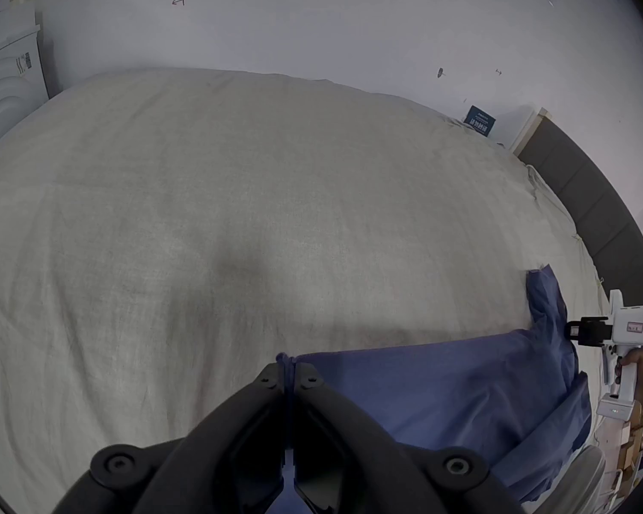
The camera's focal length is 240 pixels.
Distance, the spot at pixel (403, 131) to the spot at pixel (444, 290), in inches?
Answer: 17.1 in.
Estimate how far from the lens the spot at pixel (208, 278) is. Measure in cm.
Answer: 19.6 cm.
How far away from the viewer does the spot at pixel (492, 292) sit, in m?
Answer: 0.296 m.
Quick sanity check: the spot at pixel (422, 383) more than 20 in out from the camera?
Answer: No.
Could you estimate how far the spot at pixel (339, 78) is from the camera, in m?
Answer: 0.729 m.
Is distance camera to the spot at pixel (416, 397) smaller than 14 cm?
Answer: No.
